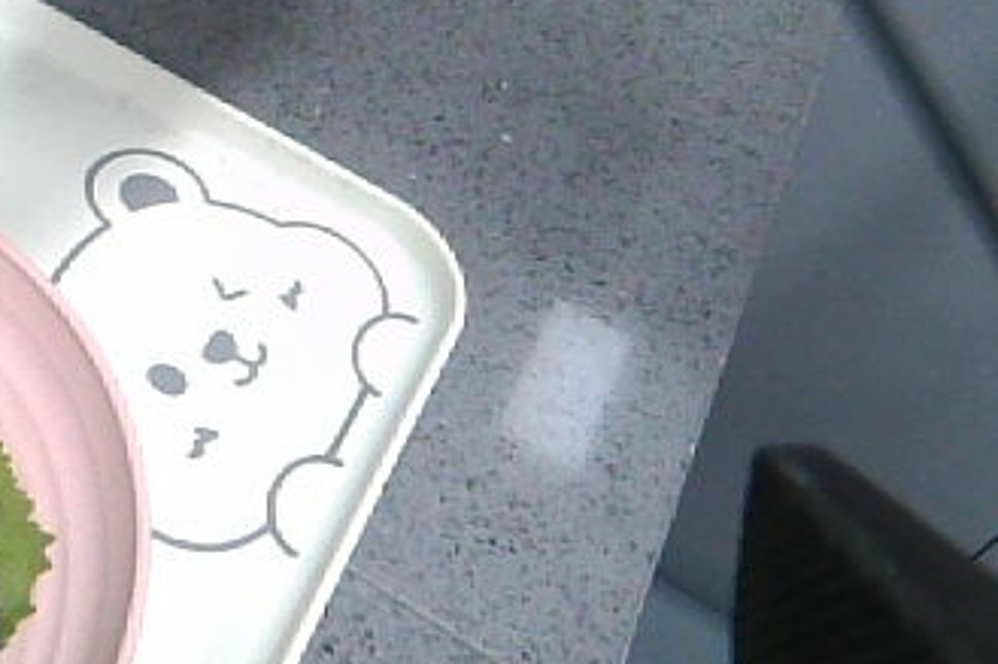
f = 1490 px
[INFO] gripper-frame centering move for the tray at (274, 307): 1.7 centimetres left, then 10.7 centimetres down.
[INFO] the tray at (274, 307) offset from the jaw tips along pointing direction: 25.8 centimetres.
